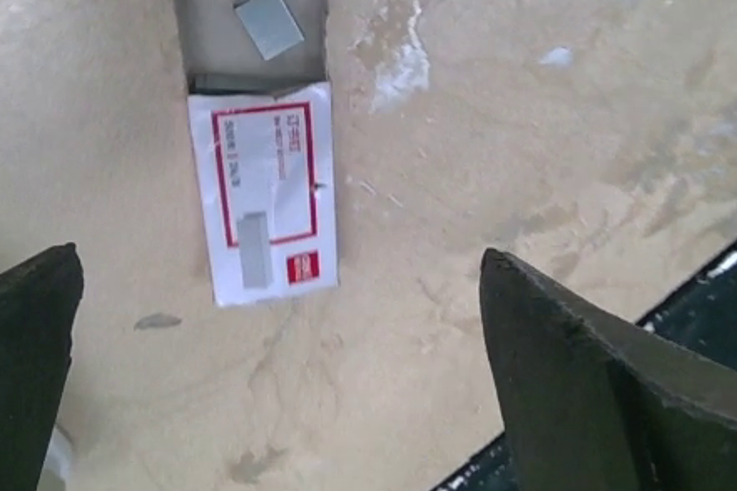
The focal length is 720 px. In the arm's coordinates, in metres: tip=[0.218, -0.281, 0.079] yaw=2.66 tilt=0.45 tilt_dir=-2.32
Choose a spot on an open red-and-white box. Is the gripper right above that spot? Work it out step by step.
Open red-and-white box: at (268, 199)
Spot straight below the gripper: (262, 156)
Offset right in the image ≈ 0.002 m
Offset up in the image ≈ -0.014 m
Image right, in the arm's axes = (cos(yaw), sin(yaw)) = (cos(2.66), sin(2.66)) = (-0.886, 0.463)
Image up, in the arm's axes = (-sin(yaw), cos(yaw)) = (-0.463, -0.886)
Move = offset right * image right + offset up * image up = 0.002 * (-0.886, 0.463) + (-0.014) * (-0.463, -0.886) = (0.005, 0.013) m
Target = tip + move = (0.218, -0.281) + (0.005, 0.013) = (0.223, -0.268) m
Distance to move = sqrt(0.005^2 + 0.013^2) = 0.014 m
Lined up (within 0.02 m)? 0.014 < 0.02, so yes
